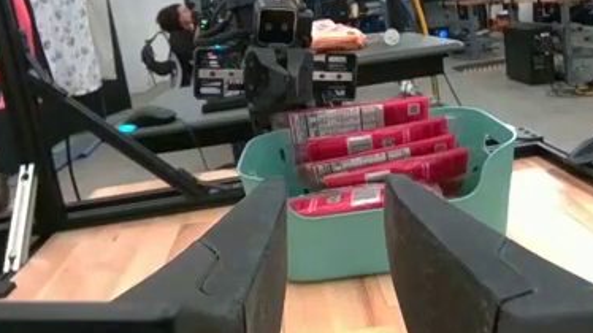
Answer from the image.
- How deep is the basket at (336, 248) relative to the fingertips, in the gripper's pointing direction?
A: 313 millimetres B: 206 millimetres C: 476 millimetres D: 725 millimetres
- A: 313 millimetres
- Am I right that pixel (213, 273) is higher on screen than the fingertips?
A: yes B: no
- B: no
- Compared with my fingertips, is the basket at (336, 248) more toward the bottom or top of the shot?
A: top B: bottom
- B: bottom
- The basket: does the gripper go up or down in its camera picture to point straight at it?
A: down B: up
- A: down
